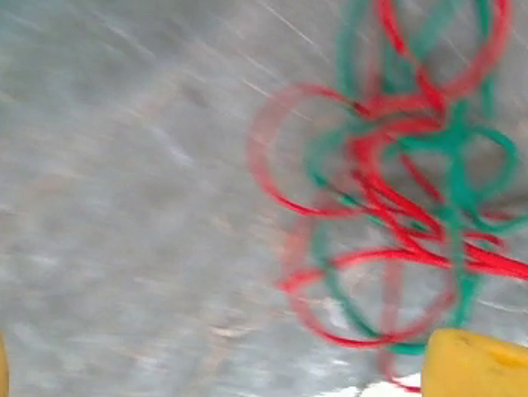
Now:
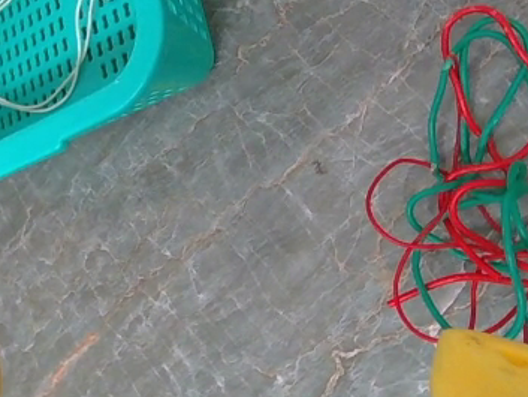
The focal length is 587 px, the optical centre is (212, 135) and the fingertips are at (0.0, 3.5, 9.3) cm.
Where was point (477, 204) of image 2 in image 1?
[401, 152]
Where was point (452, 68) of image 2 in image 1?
out of view
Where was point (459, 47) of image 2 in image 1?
out of view
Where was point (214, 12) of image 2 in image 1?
out of view
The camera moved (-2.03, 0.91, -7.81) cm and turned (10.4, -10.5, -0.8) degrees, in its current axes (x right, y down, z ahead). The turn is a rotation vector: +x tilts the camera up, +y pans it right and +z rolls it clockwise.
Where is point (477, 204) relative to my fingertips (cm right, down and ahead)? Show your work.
In image 1: (401, 152)
Lens distortion: small
Without the rotation = (401, 152) rotated by (-10.4, 10.5, 0.8) degrees = (534, 270)
Shift in y = 270 − 204 = 66 px
Pixels from centre = 270 − 135 = 135 px
Depth = (focal length × move down − pixels from centre × move ahead) / shift = (587 × 0.91 − 135 × (-7.81)) / 66 = (534.17 − (-1054.35)) / 66 = 1588.52 / 66 = 24.1 cm
Right of the camera = (x − centre x) × depth / focal length = (477 − 212) × 24.1 / 587 = 10.9 cm
Down from the camera = (y − centre y) × depth / focal length = (204 − 135) × 24.1 / 587 = 2.8 cm
Offset = (right, down, depth) − fingertips = (10.9, 2.8, 24.1) − (0.0, 3.5, 9.3) = (10.9, -0.7, 14.8) cm
Is that point where the fingertips would close? no
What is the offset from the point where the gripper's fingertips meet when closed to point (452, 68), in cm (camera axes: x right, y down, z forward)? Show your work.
In image 1: out of view, so can't triangulate
Estimated depth ≈ 24.9 cm
Right of the camera = (x − centre x) × depth / focal length = (452 − 212) × 24.9 / 587 = 10.2 cm
Down from the camera = (y − centre y) × depth / focal length = (68 − 135) × 24.9 / 587 = -2.8 cm
Offset = (right, down, depth) − fingertips = (10.2, -2.8, 24.9) − (0.0, 3.5, 9.3) = (10.2, -6.3, 15.6) cm
Is that point where the fingertips would close? no
